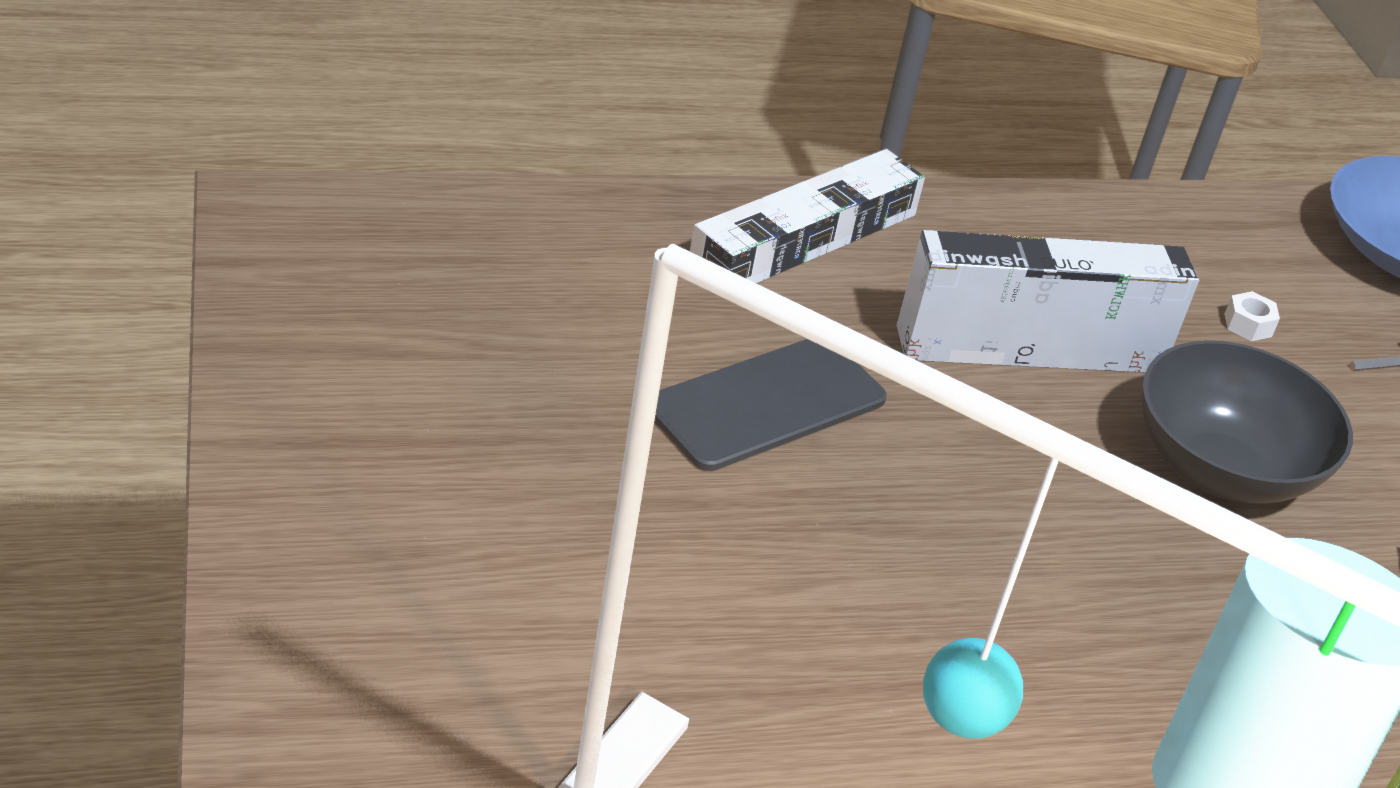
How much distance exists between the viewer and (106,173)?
8.292ft

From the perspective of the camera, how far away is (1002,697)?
731 mm

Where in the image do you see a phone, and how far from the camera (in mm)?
[764,403], 1190 mm

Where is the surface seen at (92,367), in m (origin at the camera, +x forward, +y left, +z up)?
(2.237, 0.725, 0.032)

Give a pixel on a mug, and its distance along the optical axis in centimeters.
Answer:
[1286, 687], 66.0 centimeters

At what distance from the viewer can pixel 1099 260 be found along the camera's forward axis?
1.23 meters

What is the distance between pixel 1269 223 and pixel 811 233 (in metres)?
0.39

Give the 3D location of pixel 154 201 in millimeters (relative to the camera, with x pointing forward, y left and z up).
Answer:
(2496, 727, 256)

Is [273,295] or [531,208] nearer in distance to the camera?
[273,295]

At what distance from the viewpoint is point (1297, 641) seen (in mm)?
651

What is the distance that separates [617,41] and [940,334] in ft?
5.99

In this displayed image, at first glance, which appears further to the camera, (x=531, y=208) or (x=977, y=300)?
(x=531, y=208)

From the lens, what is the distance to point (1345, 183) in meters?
1.45

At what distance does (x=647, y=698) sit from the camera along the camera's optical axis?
3.253 feet

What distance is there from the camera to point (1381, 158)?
1.47 m

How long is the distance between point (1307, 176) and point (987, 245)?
1904mm

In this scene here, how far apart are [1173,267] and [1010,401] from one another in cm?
13.9

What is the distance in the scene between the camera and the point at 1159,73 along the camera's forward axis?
123.34 inches
